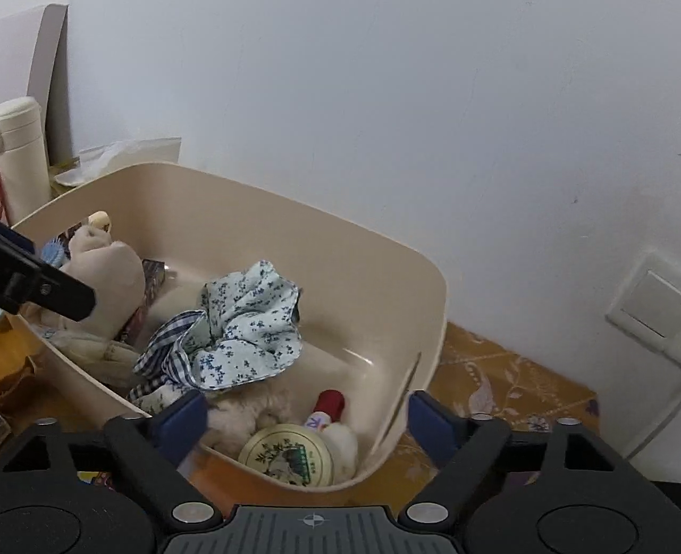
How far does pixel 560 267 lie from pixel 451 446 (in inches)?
12.25

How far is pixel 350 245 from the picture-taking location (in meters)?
0.31

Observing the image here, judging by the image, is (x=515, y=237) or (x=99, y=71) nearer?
(x=515, y=237)

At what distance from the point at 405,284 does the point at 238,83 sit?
0.28m

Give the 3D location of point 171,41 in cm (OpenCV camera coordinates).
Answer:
(-19.2, -28.3, 37.8)

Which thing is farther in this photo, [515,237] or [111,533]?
[515,237]

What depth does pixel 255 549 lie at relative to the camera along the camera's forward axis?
46 mm

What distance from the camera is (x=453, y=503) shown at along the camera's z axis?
2.32 inches

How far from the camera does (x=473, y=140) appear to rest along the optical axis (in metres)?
0.32

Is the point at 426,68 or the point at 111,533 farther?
the point at 426,68

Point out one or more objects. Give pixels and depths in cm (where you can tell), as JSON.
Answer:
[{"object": "small red-capped bottle", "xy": [328, 408]}, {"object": "round tin", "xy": [288, 456], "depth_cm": 19.4}]

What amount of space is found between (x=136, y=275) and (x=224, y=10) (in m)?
0.29

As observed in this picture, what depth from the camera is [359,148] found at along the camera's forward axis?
370 mm

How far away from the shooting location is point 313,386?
31.5 cm

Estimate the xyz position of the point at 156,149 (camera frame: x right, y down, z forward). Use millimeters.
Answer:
(-201, -144, 390)

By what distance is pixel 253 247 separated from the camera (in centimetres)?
34.3

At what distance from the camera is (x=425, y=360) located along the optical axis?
0.22 metres

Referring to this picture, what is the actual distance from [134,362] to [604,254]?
40.1 cm
